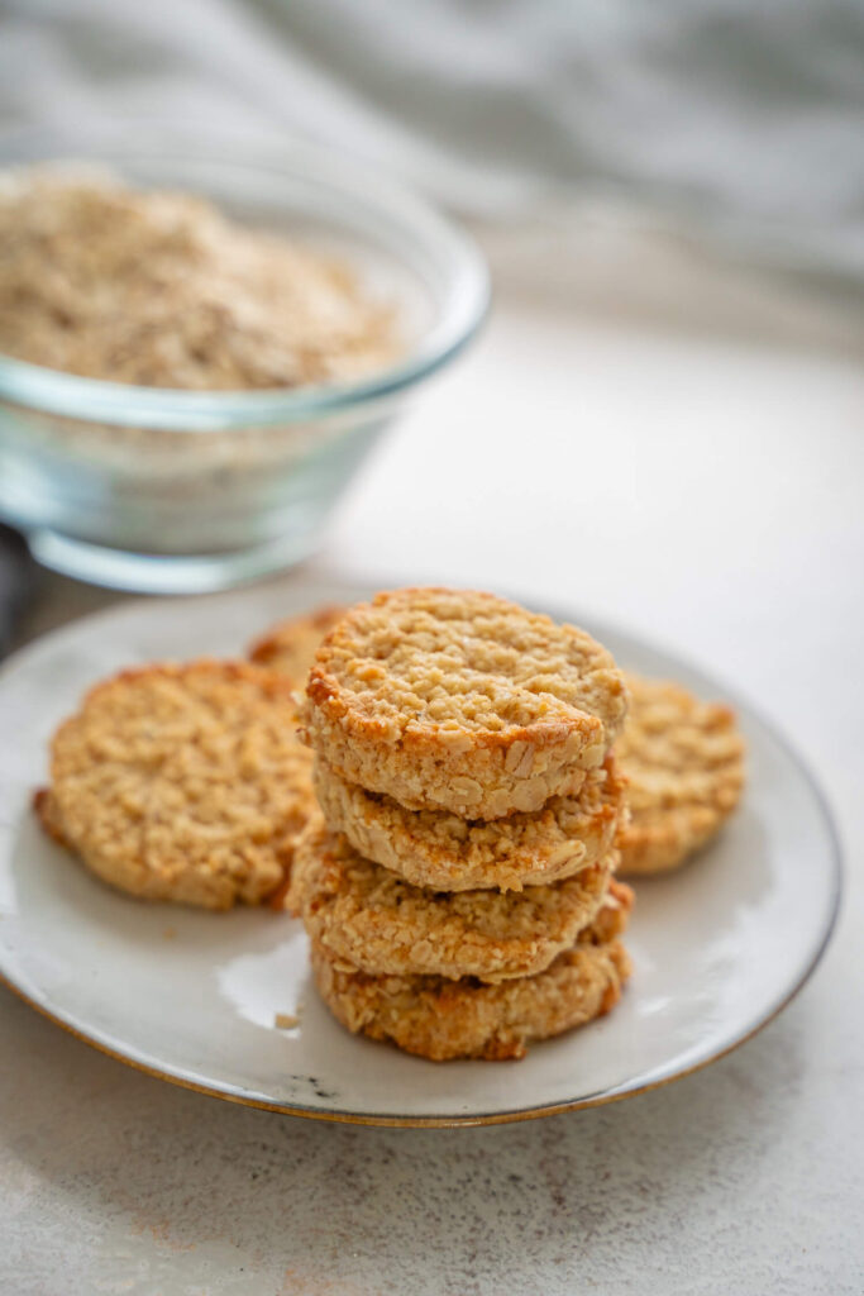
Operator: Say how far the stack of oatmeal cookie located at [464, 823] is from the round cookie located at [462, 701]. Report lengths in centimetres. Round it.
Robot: 2
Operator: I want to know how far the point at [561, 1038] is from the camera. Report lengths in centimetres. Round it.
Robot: 41
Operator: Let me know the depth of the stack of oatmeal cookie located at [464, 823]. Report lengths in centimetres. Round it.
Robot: 38
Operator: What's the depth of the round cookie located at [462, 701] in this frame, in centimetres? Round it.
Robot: 39
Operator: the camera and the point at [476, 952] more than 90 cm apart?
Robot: No
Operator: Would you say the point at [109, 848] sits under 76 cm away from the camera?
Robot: Yes
